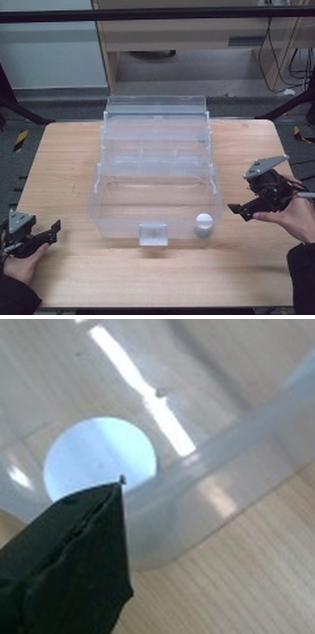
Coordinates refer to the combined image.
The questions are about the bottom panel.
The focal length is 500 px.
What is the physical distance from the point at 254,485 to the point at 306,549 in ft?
0.13

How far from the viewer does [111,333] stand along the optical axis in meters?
0.28

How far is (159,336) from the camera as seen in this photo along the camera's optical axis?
0.894 feet

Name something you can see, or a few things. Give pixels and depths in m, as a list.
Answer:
- box (256, 340): 0.264 m

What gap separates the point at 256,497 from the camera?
0.764 ft

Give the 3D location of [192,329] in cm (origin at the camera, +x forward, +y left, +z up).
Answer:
(27.2, -1.9, 7.9)

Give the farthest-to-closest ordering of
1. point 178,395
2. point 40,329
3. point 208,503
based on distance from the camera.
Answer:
point 40,329 > point 178,395 > point 208,503

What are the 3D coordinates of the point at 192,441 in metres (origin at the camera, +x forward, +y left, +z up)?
(0.247, -0.018, 0.017)

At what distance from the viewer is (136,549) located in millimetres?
232

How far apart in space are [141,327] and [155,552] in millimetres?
122

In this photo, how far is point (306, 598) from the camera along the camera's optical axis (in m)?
0.21

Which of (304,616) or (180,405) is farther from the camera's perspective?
(180,405)

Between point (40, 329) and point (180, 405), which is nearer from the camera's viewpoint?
point (180, 405)

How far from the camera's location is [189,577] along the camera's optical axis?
224 millimetres

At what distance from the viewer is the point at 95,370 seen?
0.882ft

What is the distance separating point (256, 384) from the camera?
25.4cm

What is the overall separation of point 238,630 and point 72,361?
0.16 metres

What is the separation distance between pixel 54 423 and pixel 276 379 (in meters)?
0.11
